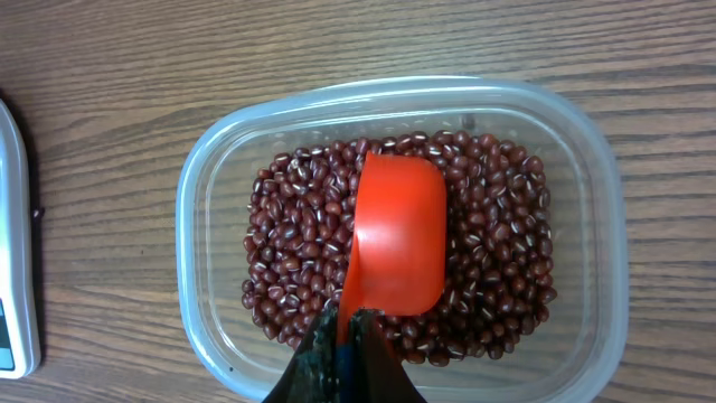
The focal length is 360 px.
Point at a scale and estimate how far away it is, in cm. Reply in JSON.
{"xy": [18, 322], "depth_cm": 24.7}
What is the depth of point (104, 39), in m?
0.251
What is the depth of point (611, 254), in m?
0.110
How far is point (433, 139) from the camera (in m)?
0.150
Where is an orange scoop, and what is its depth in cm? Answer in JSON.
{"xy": [394, 284], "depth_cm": 12.2}
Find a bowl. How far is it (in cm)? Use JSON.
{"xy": [302, 115], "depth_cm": 13.6}
